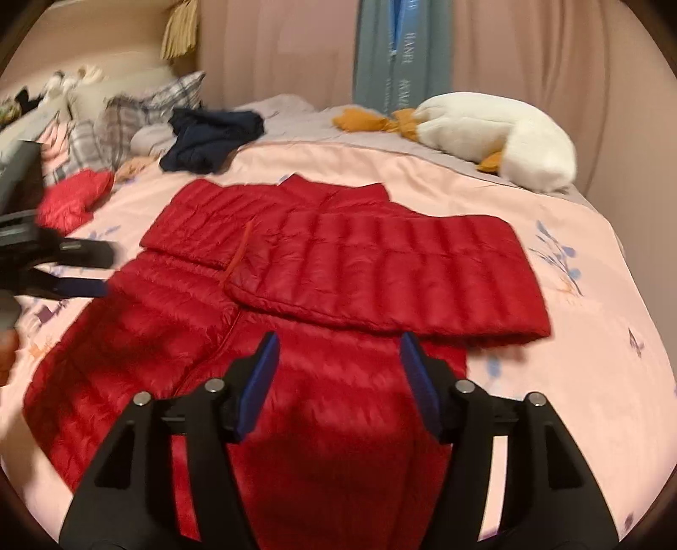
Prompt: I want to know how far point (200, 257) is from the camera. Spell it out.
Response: Two hundred sixty-three millimetres

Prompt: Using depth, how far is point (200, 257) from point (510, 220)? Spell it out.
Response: Five hundred forty-four millimetres

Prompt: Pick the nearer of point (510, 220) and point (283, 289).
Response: Point (283, 289)

